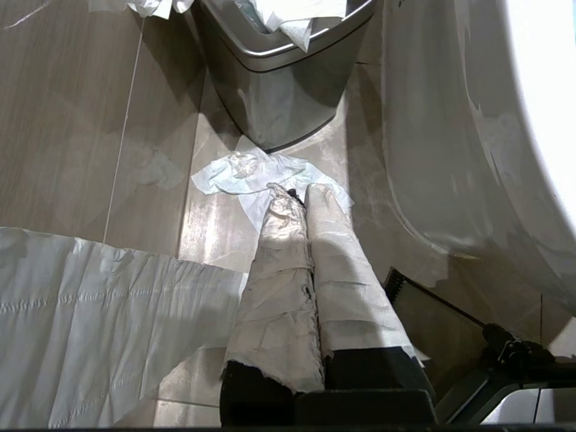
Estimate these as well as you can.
(1) Any white paper sheet in view? (Y/N)
Solution: Y
(2) How far is it from the crumpled tissue at pixel (240, 176) over to the spot at (314, 129)?
Solution: The straight-line distance between the crumpled tissue at pixel (240, 176) and the spot at (314, 129) is 14.6 centimeters.
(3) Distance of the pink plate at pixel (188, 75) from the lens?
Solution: I don't see any pink plate in this image.
